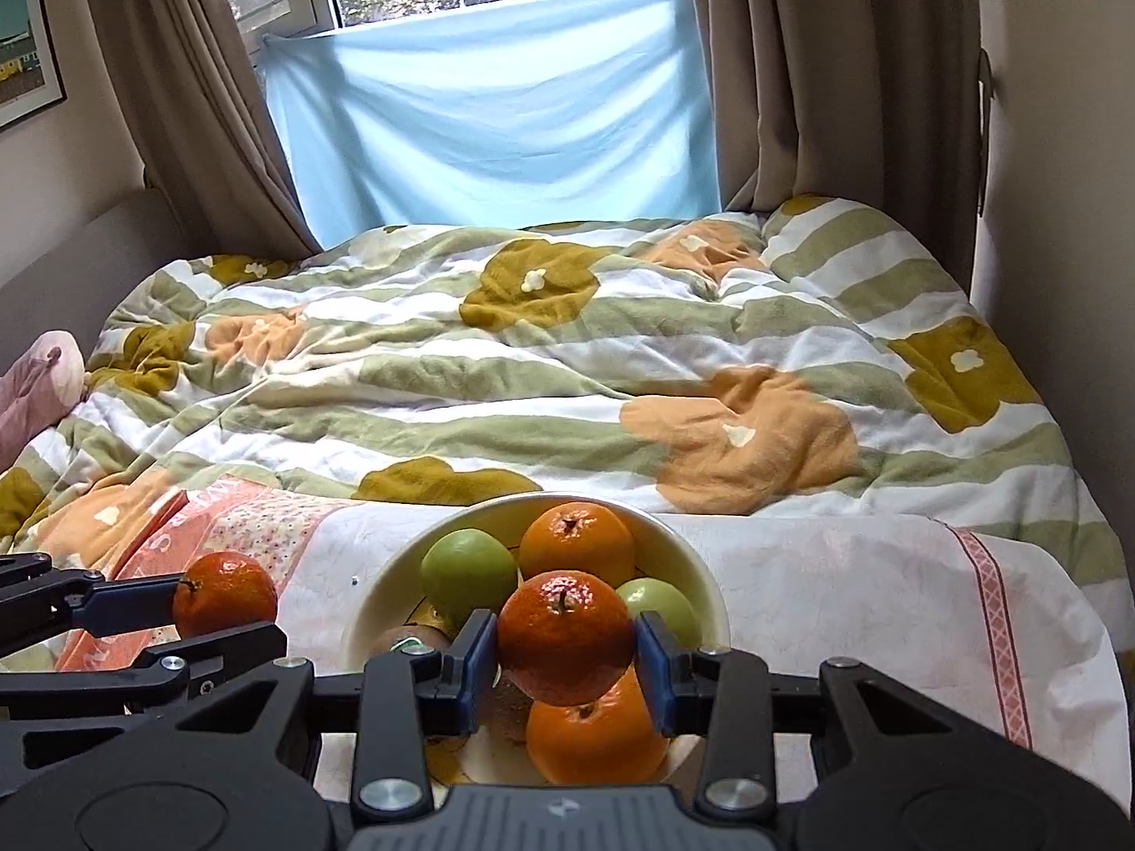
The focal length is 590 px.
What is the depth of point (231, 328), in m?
1.046
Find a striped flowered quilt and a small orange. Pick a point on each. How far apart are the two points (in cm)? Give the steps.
Striped flowered quilt: pixel (796, 361), depth ≈ 72.2 cm
Small orange: pixel (576, 535), depth ≈ 29.9 cm
Gap in the image plane ≈ 35.7 cm
Depth gap = 72.2 − 29.9 = 42.3 cm
Distance = √(gap in the image plane² + depth gap²) = √(35.7² + 42.3²) = 55.4 cm
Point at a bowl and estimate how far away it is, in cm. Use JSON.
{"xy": [393, 603], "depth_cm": 32.6}
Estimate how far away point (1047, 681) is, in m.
0.228
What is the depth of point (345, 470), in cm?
76.6
